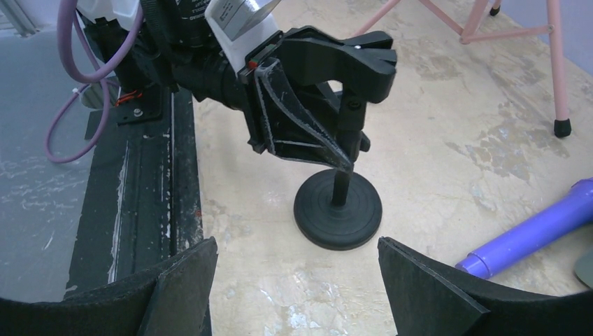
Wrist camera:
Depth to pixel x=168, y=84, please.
33.7 cm.
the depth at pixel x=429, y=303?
9.0 cm.
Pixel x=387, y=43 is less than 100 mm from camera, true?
No.
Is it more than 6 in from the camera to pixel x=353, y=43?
Yes.
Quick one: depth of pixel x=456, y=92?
52.1 cm.
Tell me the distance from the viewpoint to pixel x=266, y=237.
37.0 cm.
